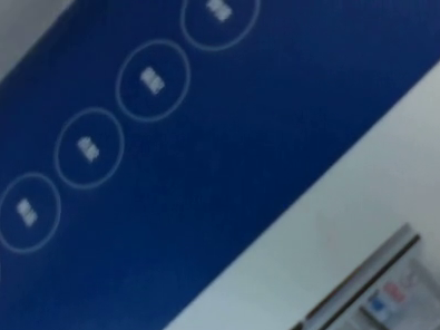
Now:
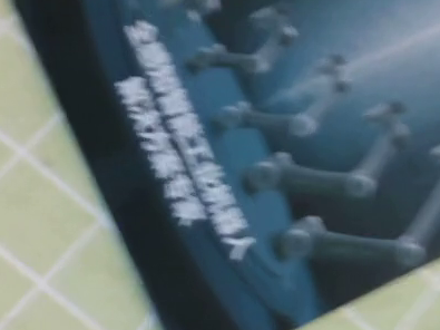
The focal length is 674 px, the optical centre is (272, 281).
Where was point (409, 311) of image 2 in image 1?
out of view
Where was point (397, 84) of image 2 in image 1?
out of view
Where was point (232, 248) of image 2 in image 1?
out of view
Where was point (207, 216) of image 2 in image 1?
out of view
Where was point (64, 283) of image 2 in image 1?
out of view
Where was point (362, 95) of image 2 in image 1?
out of view
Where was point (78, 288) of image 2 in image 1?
out of view
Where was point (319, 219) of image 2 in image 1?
out of view
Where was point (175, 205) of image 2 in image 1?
out of view
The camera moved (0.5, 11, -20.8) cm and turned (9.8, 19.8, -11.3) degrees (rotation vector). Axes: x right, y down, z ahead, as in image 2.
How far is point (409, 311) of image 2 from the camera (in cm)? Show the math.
Same point in image 1: out of view, so can't triangulate
Depth ≈ 34.6 cm
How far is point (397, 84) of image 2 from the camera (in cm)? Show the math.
Same point in image 1: out of view, so can't triangulate
Depth ≈ 35.3 cm
